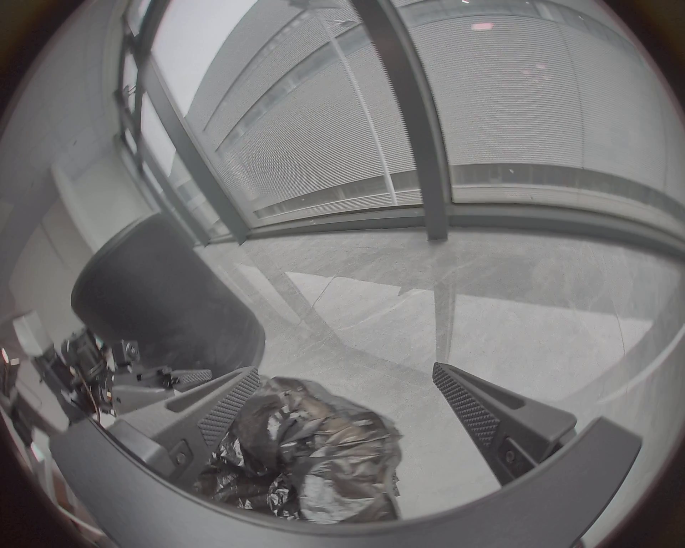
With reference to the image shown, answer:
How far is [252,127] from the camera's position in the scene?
0.70m

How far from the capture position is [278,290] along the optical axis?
2.311 feet

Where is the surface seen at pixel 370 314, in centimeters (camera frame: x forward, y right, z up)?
(45.1, 7.2, -9.9)

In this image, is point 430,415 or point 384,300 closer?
point 430,415

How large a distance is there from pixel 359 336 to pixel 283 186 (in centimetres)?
87.1

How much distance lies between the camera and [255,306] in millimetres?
685

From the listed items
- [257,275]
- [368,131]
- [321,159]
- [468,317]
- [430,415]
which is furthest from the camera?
[257,275]

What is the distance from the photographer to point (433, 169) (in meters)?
0.41

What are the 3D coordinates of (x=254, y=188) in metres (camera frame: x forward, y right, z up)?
(1.038, -0.558, 0.546)

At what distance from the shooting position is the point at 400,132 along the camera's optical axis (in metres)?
0.48

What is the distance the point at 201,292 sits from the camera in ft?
1.13

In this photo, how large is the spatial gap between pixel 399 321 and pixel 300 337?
266 mm

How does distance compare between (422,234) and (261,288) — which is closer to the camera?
(422,234)

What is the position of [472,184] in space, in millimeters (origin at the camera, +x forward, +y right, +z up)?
(481, 420, 291)

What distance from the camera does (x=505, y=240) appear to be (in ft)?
1.38

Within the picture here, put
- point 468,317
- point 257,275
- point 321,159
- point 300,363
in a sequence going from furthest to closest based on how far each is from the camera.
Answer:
point 257,275 → point 321,159 → point 300,363 → point 468,317

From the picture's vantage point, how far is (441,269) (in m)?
0.46

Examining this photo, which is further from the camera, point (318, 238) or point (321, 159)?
point (318, 238)

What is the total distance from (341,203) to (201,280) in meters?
0.67

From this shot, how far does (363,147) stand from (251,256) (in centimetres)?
92.7

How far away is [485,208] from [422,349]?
1.643 feet

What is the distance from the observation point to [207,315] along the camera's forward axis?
344 mm

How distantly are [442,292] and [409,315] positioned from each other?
101 mm
